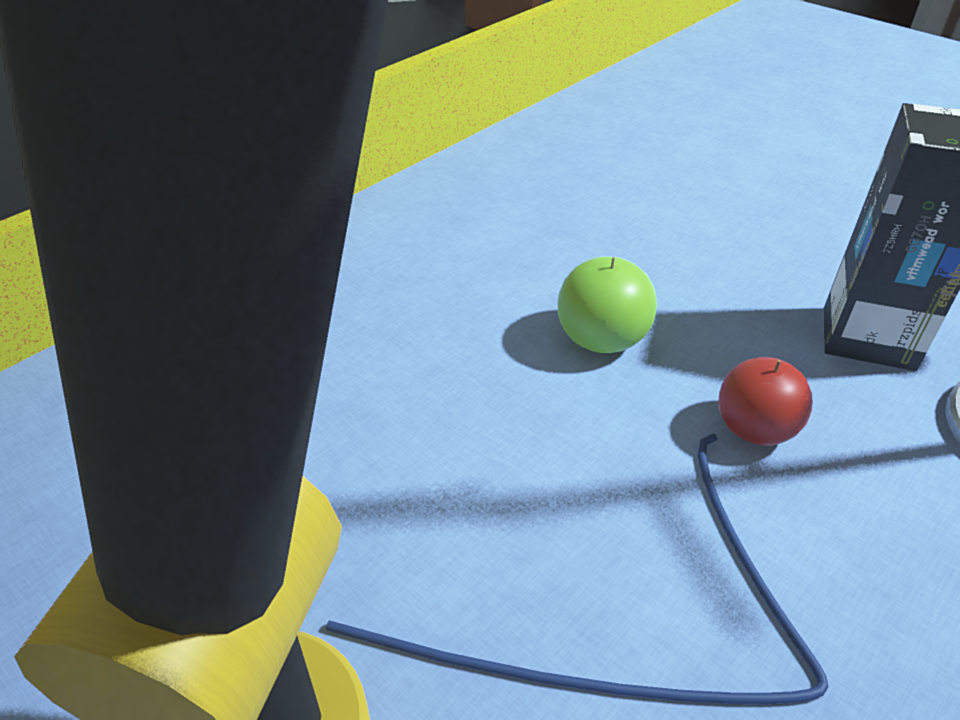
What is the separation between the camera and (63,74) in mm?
122

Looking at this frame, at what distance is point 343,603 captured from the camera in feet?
1.61

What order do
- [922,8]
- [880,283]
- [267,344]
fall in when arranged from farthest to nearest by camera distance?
[922,8] > [880,283] > [267,344]

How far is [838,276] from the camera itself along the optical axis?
670 millimetres

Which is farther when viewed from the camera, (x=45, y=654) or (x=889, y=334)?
(x=889, y=334)

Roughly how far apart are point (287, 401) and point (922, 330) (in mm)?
579

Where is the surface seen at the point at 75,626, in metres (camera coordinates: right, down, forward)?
(-0.133, 0.088, 0.260)

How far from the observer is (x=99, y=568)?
0.838 feet

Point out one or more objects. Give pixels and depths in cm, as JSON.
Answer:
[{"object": "box", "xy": [902, 247], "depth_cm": 57.9}]

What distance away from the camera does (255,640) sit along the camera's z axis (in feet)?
0.93

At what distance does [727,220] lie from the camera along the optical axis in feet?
2.65

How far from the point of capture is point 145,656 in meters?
0.26

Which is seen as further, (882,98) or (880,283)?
(882,98)

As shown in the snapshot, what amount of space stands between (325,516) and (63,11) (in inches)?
9.50

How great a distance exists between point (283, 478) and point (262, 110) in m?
0.12

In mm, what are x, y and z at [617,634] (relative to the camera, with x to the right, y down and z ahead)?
(83, 165, 477)

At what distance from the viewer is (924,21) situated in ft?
8.81

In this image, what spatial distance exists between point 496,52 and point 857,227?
0.46 metres
